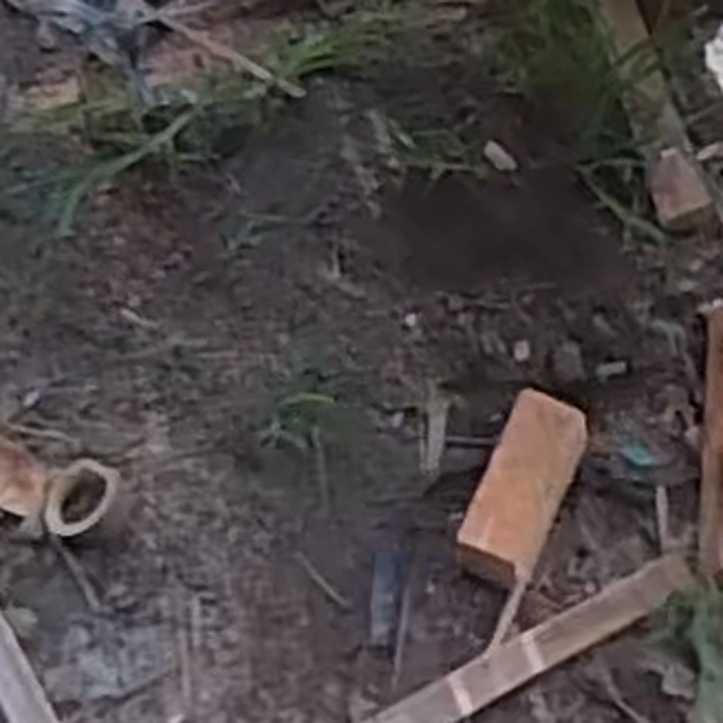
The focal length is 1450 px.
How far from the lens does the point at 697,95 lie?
1036 millimetres

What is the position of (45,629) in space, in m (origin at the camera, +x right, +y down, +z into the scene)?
(-0.186, 0.159, 0.891)

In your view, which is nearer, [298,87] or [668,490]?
[668,490]

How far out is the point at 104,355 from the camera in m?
0.984

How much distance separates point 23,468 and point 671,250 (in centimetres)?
44.3

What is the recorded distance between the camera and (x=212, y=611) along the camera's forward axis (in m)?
0.888

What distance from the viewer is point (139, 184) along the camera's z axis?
1051 millimetres

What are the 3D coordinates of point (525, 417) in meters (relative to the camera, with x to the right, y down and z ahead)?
(0.102, 0.035, 0.893)

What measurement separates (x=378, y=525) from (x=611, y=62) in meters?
0.375

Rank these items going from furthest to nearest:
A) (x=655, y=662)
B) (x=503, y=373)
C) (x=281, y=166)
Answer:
(x=281, y=166), (x=503, y=373), (x=655, y=662)

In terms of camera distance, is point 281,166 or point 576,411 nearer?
point 576,411

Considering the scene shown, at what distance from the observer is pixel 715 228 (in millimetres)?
970

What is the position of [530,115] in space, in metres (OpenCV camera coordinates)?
(0.124, -0.180, 1.057)

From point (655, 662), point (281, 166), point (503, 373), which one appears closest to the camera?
point (655, 662)

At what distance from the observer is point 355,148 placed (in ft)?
3.495

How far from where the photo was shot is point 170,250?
1025 millimetres

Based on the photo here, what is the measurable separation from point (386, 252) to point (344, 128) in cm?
11.5

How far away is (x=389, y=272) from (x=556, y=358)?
0.134 m

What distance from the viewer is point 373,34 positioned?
1.111 metres

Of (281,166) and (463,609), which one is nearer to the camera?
(463,609)

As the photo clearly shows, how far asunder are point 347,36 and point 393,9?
0.148 feet

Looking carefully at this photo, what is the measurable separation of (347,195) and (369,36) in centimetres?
14.6

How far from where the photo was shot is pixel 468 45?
1.097 meters
